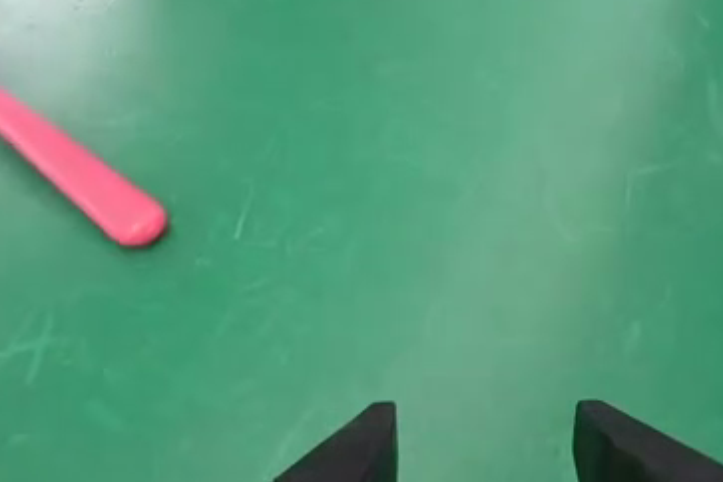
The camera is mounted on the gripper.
Is the red handle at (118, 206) higher or lower than the gripper's aim point in the wrist camera, and by what distance?
Nudge it 0.6 inches up.
Report the depth value at the red handle.
The depth is 8.8 inches.
For the next grasp on the red handle, shift left or shift right?
Should be left.
